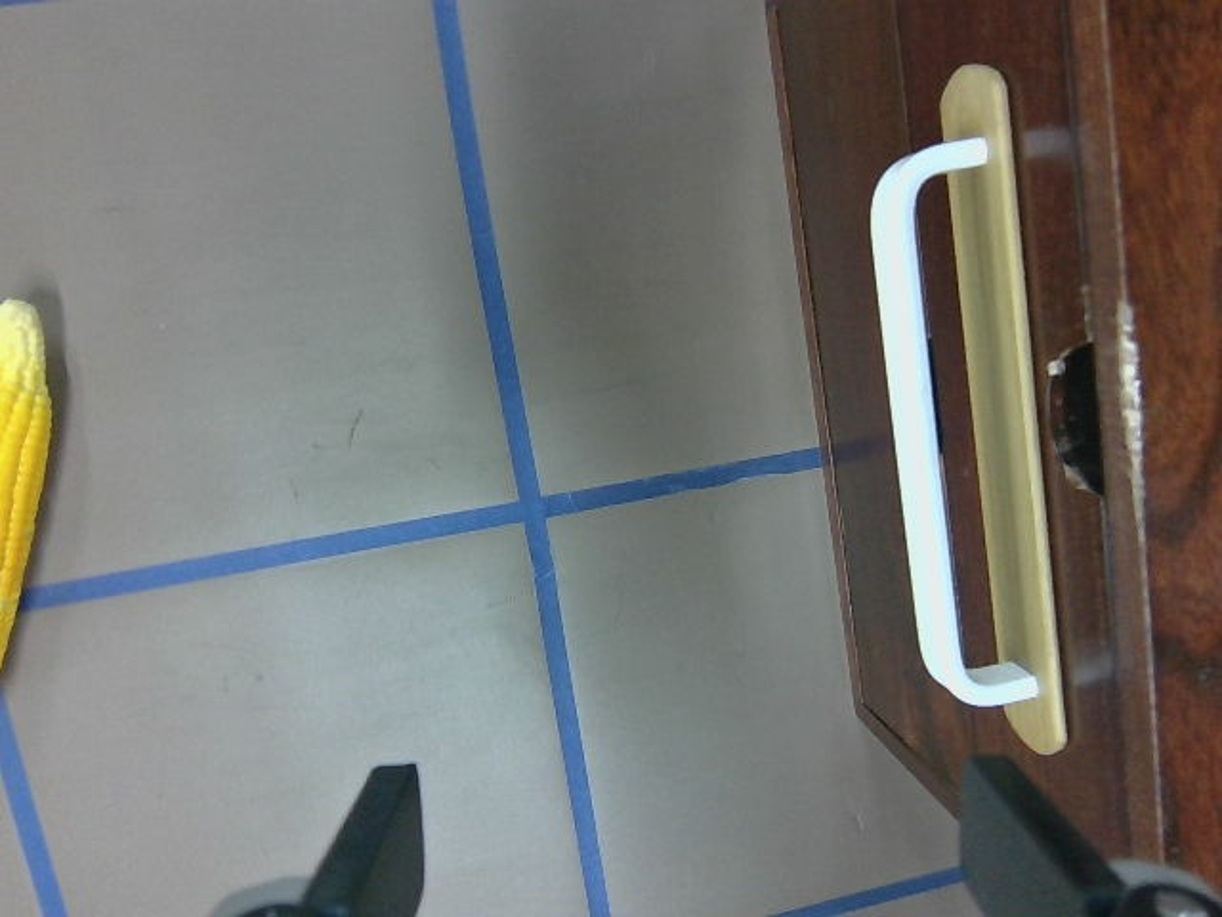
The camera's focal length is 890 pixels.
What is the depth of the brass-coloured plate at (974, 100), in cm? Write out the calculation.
Physical span ≈ 20.5 cm
Edges: (970, 65), (1035, 750)
Apparent span = √((1035 − 970)² + (750 − 65)²) = 688 px
Depth = focal length × physical span / apparent span = 890 × 20.5 / 688 = 26.5 cm
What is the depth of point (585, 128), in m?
0.386
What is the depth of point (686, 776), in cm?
44.2
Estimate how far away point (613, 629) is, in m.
0.423
